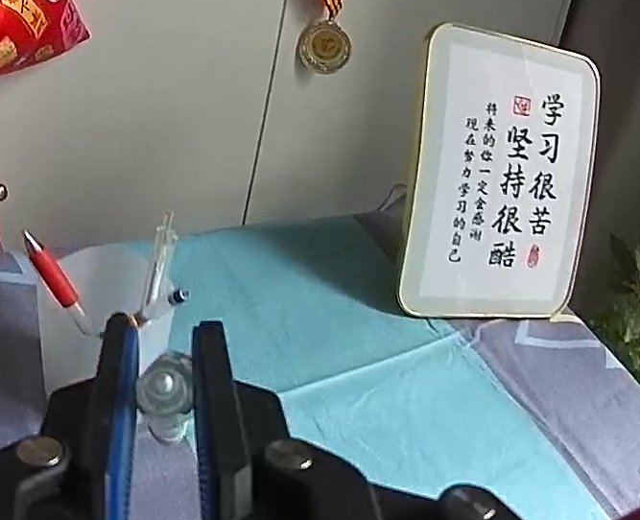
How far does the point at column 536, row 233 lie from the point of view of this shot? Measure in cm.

approx. 51.4 cm

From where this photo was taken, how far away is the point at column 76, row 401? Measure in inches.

approx. 3.7 in

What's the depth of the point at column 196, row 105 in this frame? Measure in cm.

approx. 66.3 cm

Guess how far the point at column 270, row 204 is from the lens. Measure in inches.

approx. 32.2 in

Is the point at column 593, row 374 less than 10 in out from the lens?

no

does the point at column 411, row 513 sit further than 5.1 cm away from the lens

yes

